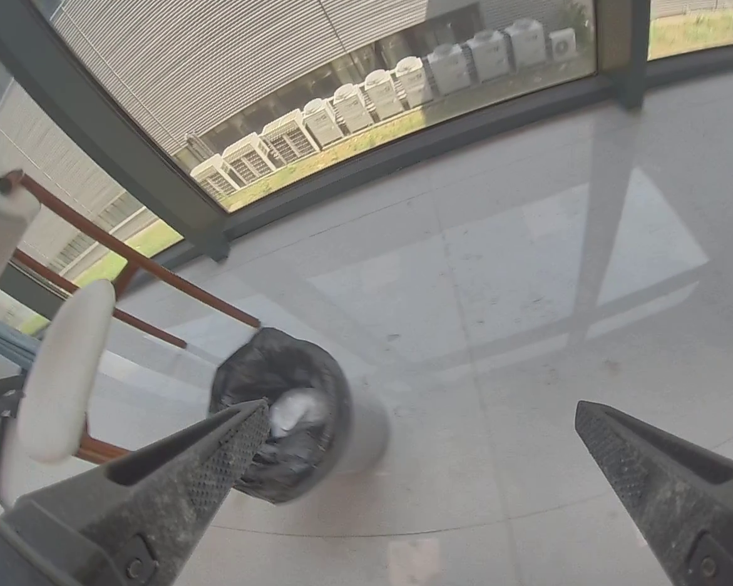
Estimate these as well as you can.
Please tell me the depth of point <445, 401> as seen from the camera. 585 mm
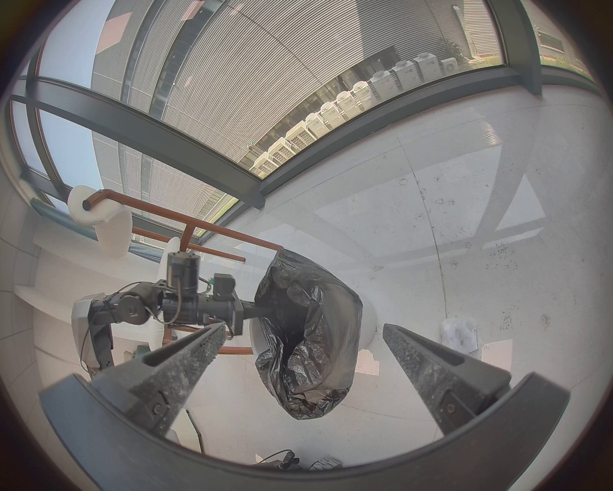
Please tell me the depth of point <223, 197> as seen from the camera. 1142 mm
